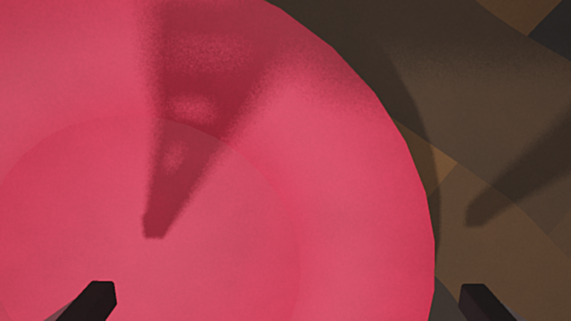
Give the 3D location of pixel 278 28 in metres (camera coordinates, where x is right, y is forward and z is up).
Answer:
(-0.002, 0.087, 0.033)

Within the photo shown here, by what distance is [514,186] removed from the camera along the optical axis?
11.3 centimetres

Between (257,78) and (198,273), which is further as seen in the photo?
(198,273)

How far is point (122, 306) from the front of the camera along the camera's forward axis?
4.72 inches

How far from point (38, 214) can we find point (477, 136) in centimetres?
14.1

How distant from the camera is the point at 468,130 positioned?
0.357 ft

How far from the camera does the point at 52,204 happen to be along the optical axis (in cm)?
11.1

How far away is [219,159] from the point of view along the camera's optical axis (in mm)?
107

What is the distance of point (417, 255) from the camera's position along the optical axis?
0.338ft

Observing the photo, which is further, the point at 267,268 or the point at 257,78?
the point at 267,268

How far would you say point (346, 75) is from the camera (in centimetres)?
9.0

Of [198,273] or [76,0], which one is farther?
[198,273]

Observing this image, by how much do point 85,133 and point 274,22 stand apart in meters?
0.07

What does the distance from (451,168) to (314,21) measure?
6.2cm

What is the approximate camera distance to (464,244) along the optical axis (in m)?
0.12

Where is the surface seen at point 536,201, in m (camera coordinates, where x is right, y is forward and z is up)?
(0.082, 0.115, -0.014)

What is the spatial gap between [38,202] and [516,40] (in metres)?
0.15
